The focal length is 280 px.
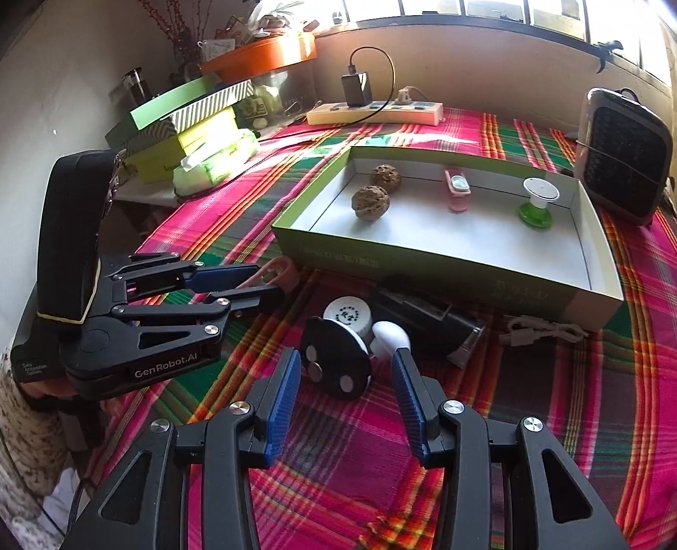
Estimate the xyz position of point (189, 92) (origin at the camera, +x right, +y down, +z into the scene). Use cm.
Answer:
(-30.8, -38.1, 41.4)

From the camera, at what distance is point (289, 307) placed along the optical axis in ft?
0.609

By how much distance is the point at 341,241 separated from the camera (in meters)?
0.170

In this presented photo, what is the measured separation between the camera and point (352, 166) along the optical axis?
0.918 feet

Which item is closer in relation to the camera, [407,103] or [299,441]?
[299,441]

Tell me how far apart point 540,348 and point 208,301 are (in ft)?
0.647

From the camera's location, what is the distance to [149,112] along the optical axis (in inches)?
13.61

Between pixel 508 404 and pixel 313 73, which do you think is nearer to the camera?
pixel 508 404

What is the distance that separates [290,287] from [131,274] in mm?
113

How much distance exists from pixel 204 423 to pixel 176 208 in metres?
0.428

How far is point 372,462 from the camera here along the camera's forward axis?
110mm

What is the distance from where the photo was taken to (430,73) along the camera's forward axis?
1.508 ft

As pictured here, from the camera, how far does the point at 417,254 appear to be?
148 millimetres

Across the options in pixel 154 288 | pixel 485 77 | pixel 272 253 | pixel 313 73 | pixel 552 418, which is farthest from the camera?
pixel 313 73

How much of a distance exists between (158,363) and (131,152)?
56.9 cm

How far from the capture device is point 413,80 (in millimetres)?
490

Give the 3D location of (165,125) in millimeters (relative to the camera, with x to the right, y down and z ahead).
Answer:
(-280, -245, 333)
